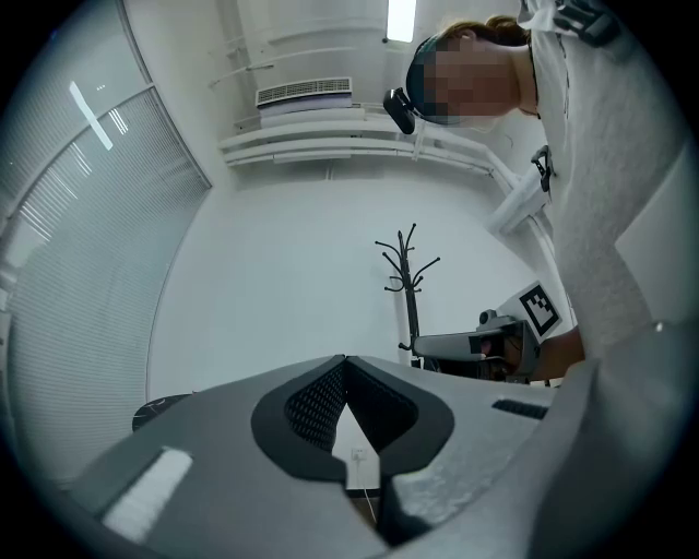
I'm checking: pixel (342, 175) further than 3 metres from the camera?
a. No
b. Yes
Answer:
a
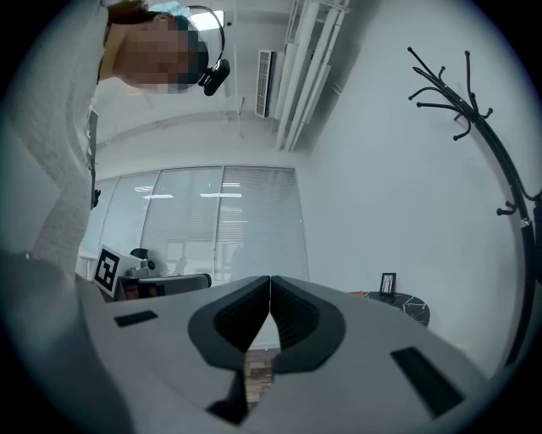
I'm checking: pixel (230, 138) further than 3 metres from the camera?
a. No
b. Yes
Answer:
a
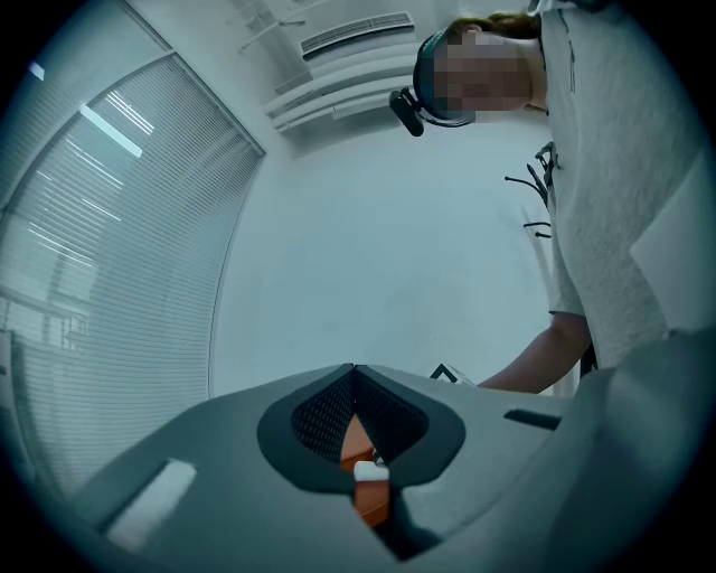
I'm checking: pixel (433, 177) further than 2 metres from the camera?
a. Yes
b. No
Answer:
b
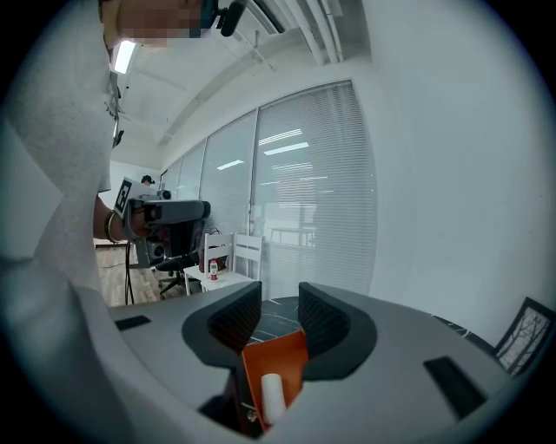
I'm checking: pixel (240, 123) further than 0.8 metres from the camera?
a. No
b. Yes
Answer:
b
